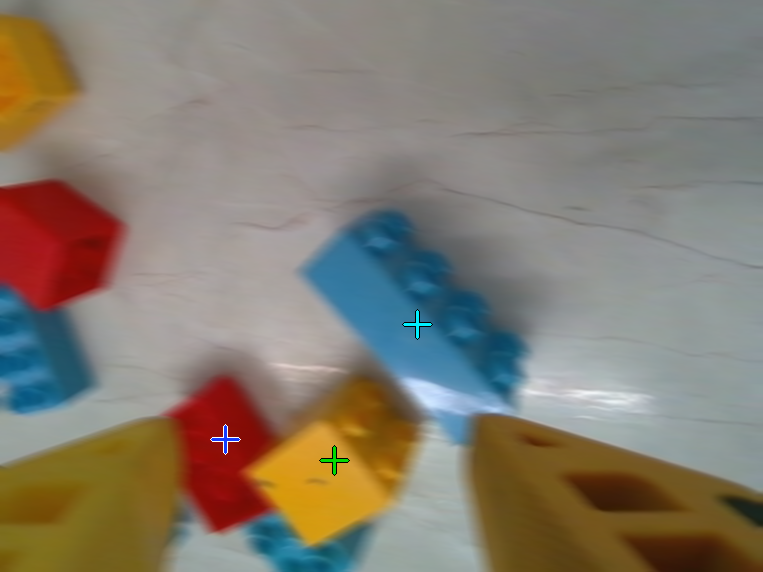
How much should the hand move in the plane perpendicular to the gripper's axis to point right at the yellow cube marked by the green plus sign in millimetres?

right 4, then down 57

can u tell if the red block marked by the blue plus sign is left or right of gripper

left

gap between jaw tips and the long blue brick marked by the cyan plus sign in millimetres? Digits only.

56

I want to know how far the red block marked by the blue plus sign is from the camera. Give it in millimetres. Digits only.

190

